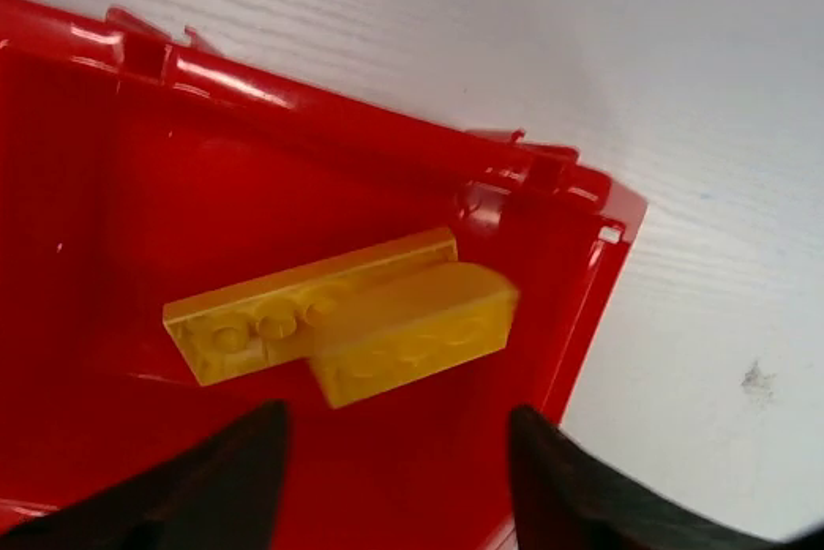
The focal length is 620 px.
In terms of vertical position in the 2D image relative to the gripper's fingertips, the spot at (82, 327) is further up.
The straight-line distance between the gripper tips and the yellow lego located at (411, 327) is 0.033 m.
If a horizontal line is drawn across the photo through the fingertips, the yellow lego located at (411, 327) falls above it.
